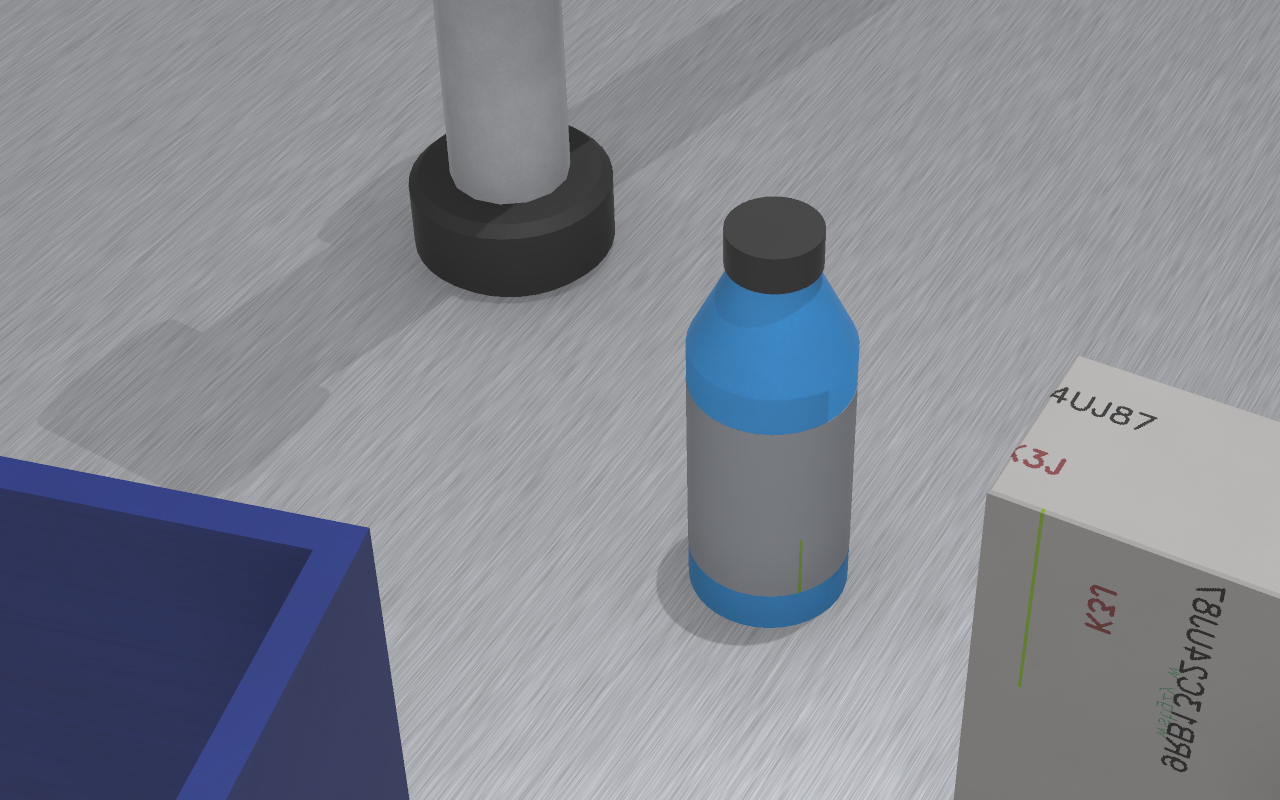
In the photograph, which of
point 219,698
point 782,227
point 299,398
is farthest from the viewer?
point 299,398

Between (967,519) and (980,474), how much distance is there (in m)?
0.023

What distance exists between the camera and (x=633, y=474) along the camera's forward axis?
795 mm

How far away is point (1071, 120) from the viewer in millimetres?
947

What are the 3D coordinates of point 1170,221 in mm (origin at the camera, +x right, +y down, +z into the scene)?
(208, -70, 895)

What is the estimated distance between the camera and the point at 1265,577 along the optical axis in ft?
1.788

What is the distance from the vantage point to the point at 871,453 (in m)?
0.800

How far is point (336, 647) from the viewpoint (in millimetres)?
461

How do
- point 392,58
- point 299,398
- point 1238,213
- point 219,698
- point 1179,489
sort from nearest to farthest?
point 219,698 < point 1179,489 < point 299,398 < point 1238,213 < point 392,58

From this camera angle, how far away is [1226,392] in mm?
820

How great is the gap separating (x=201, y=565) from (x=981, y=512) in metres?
0.365

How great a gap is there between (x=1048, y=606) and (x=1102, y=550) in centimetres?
2.9

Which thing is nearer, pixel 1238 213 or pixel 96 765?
pixel 96 765

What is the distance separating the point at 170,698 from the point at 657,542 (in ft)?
0.924

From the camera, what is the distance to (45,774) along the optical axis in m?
0.548

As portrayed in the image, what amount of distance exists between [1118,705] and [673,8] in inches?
20.01

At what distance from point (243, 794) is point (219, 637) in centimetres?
7.3

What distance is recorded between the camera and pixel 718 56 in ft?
3.244

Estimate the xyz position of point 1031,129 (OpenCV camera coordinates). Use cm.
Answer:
(16.2, -11.2, 94.3)

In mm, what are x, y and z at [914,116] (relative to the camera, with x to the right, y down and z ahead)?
(115, -118, 952)

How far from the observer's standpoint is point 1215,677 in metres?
0.568
